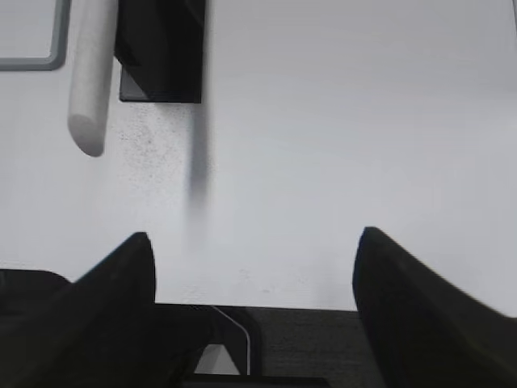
What is the current distance between the fingertips and the handle? 174 mm.
